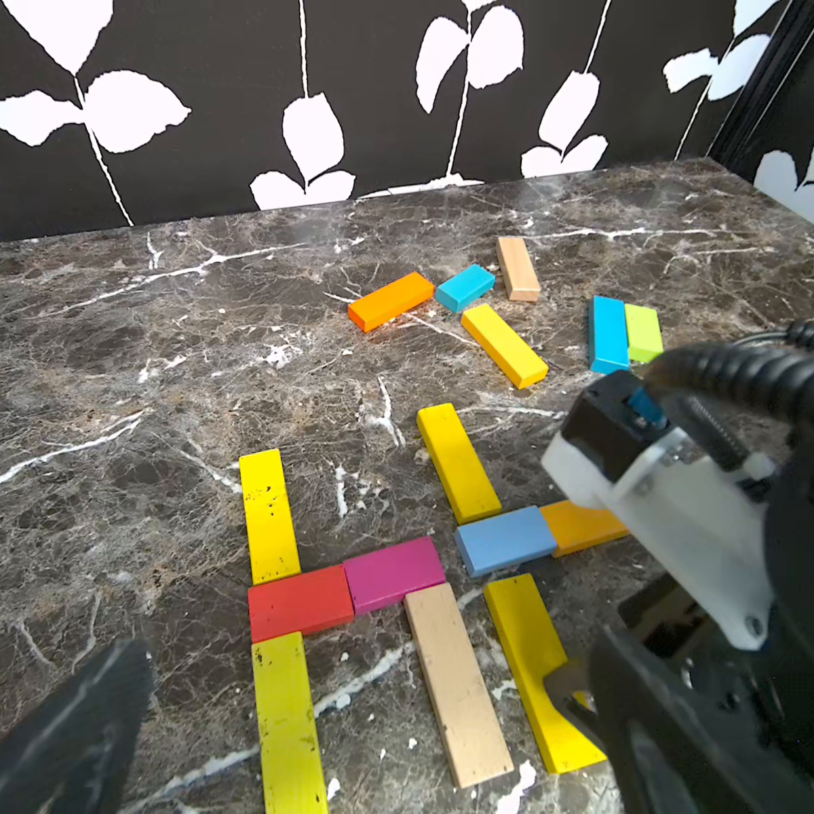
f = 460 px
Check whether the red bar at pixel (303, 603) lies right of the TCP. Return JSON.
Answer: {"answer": false}
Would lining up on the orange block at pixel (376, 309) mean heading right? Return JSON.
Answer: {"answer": true}
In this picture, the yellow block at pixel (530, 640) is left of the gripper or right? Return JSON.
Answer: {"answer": "right"}
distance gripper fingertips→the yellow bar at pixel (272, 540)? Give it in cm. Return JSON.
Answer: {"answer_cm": 21.1}
